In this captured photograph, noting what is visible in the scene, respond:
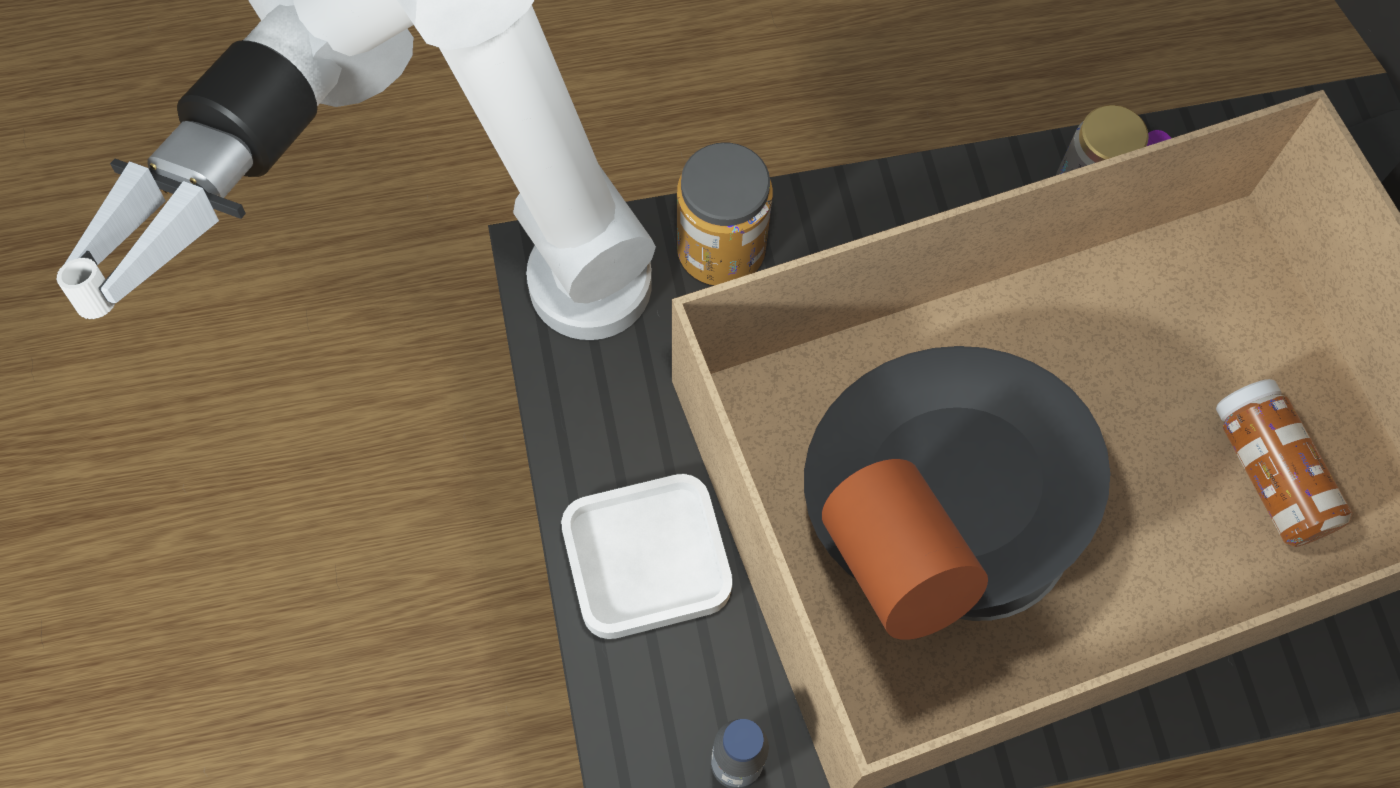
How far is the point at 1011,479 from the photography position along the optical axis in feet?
3.98

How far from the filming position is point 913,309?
4.468 feet

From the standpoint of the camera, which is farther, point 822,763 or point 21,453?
point 21,453

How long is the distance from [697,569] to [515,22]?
0.53 metres

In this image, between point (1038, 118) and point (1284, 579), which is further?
point (1038, 118)

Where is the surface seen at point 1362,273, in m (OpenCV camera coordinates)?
(0.583, -0.106, 1.283)

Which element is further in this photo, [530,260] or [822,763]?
[530,260]

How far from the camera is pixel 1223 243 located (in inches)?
54.89

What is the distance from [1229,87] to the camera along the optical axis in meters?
2.19

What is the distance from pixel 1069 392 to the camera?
1.23m

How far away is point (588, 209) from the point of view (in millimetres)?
1170

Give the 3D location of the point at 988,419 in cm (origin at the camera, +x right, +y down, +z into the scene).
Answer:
(24.7, 2.2, 124.8)

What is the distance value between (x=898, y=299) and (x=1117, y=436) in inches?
9.16

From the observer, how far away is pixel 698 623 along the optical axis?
1.25 metres

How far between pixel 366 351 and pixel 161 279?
31.4 centimetres

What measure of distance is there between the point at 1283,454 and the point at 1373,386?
143mm

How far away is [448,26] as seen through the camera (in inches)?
33.60
